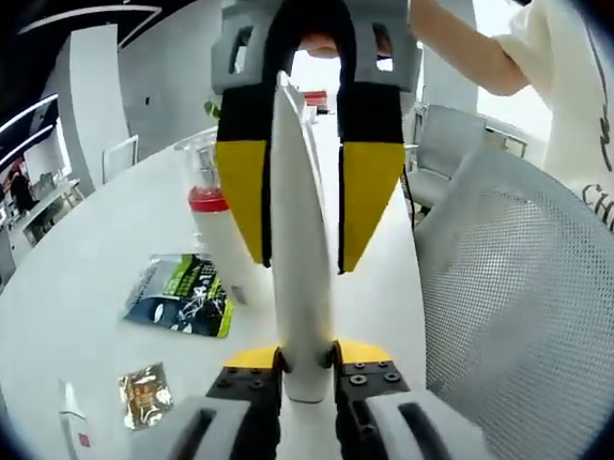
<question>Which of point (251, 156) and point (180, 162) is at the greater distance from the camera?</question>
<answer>point (180, 162)</answer>
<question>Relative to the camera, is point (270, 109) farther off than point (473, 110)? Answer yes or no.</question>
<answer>no</answer>
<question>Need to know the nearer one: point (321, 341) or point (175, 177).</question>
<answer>point (321, 341)</answer>
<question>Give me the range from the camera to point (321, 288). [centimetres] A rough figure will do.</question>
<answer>7cm</answer>
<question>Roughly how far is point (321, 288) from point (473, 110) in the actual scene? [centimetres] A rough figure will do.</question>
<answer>266cm</answer>
